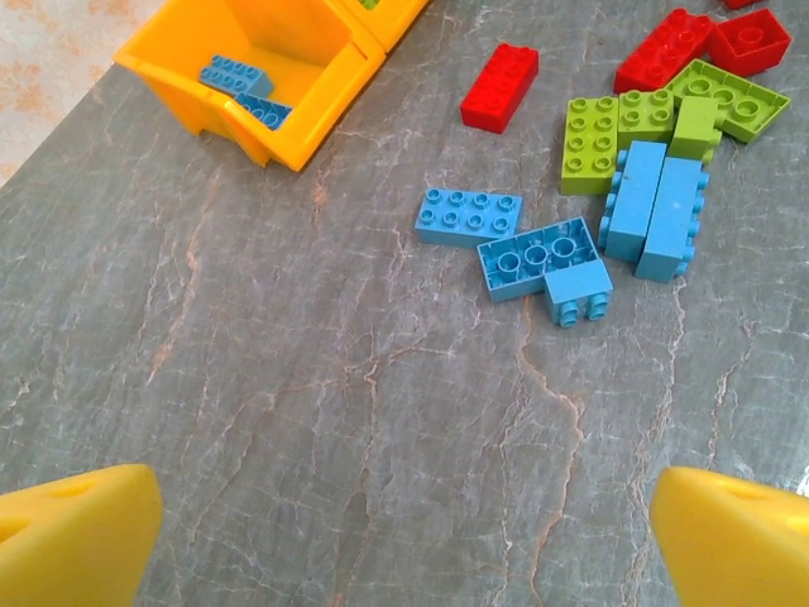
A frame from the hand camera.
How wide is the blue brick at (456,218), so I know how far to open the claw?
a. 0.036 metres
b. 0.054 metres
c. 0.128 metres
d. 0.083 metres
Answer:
a
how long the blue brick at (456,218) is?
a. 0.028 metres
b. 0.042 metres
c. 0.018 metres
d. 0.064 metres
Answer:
d
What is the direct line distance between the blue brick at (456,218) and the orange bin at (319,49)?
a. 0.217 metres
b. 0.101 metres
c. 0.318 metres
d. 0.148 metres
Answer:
a
